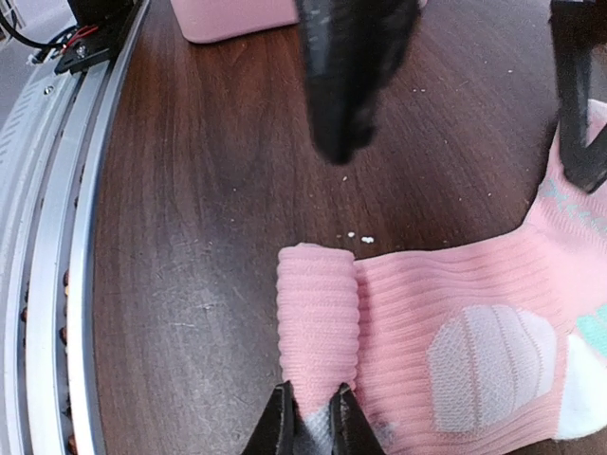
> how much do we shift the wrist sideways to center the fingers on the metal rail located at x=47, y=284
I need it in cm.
I need to move sideways to line up with the metal rail located at x=47, y=284, and the move is 13.2 centimeters to the left.
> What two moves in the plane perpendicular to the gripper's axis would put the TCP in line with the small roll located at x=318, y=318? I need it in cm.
The in-plane displacement from the gripper axis to the small roll located at x=318, y=318 amounts to 0.1 centimeters to the right and 2.5 centimeters up.
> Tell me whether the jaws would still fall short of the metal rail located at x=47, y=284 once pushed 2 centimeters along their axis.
yes
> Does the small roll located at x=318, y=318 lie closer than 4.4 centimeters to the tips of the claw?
yes
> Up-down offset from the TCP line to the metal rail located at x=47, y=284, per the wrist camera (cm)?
In the gripper frame, the vertical correction needed to align with the metal rail located at x=47, y=284 is 1.1 centimeters up.
